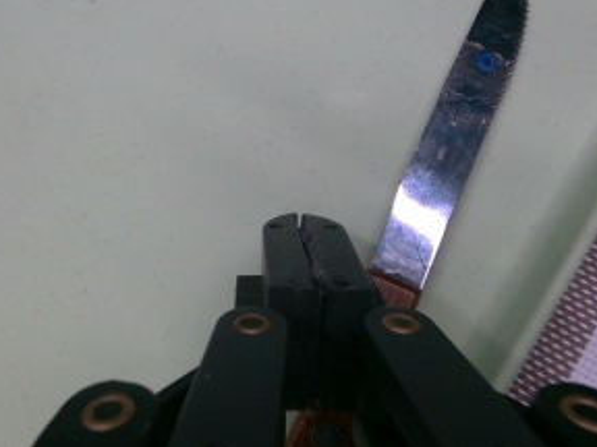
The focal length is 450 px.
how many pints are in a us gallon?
8 pints
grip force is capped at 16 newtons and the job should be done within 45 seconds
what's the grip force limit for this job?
the grip force is capped at 16 newtons.
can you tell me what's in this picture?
a black gripper is over a knife with a shiny blade and a reddish-brown handle on a pale surface, with a bit of patterned material at the right edge.
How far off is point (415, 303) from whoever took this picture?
About 107 mm.
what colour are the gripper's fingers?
black
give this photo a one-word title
knife
